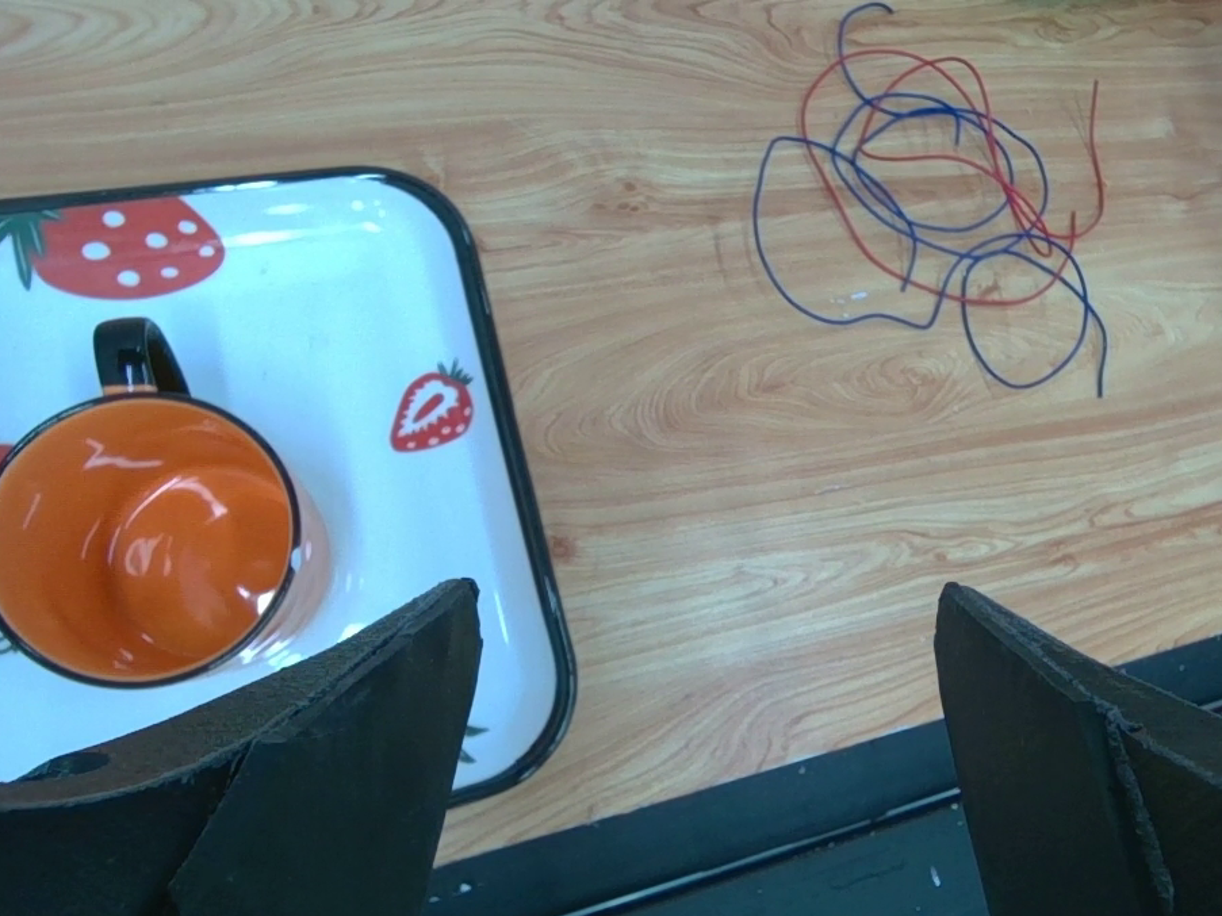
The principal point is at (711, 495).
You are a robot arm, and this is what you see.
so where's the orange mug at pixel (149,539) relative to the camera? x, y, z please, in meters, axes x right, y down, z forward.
(-0.212, 0.017, 0.329)
